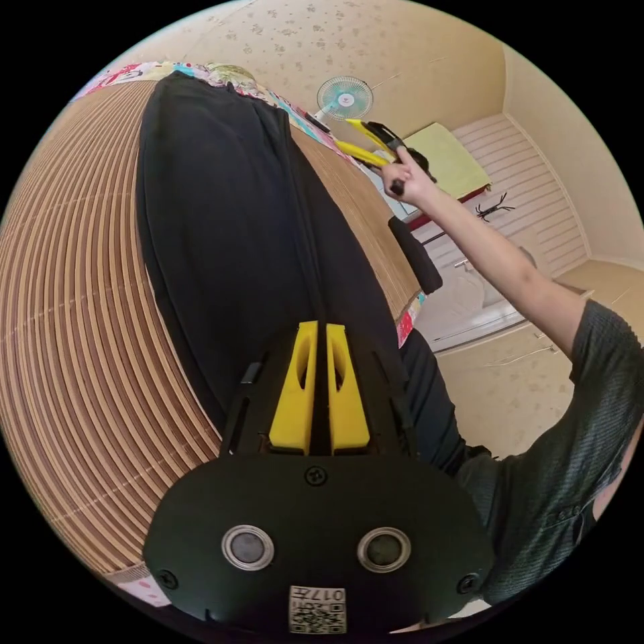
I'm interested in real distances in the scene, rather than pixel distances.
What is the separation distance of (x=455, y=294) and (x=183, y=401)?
2.938 m

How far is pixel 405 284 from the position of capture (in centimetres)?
62.0

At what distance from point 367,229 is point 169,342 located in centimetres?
58.2

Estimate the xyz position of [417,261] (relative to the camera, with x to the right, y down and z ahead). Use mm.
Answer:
(479, -342, 866)

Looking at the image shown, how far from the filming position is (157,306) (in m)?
0.103

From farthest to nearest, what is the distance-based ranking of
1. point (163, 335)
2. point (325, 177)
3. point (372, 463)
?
1. point (325, 177)
2. point (163, 335)
3. point (372, 463)

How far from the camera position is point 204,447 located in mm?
94

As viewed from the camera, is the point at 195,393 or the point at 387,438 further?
the point at 195,393

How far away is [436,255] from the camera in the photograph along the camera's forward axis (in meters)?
2.243

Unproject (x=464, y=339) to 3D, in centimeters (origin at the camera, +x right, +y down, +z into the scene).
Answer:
(197.8, 14.5, 222.9)

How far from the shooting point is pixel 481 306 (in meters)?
2.084

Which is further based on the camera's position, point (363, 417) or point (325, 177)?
point (325, 177)

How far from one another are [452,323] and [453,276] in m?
0.675

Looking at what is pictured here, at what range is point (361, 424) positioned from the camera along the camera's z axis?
0.067 metres

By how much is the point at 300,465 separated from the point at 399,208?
2.560 meters

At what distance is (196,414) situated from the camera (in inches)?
3.93

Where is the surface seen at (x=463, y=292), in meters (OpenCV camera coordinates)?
(1.934, -0.509, 2.181)

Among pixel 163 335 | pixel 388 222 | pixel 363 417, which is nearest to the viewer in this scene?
pixel 363 417

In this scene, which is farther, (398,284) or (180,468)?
(398,284)

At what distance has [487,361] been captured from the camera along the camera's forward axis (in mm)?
1238

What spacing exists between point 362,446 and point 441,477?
0.030 m

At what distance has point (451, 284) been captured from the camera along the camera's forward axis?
7.346 ft

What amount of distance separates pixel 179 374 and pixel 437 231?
2.918 meters
